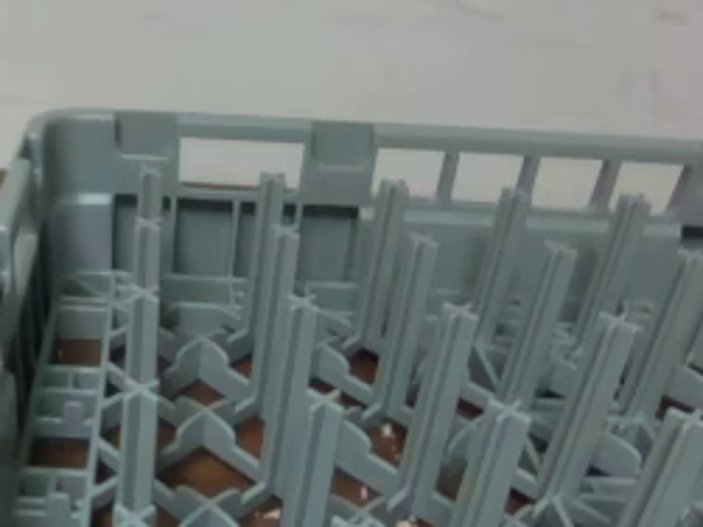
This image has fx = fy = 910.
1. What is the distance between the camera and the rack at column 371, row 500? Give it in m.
about 0.358 m
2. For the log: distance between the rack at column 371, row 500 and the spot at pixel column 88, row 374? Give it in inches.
about 5.0 in
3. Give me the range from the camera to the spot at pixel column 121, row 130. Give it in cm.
about 41.6 cm
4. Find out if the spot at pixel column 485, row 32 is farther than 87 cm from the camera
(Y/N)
N
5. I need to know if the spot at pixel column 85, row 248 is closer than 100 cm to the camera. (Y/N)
Y
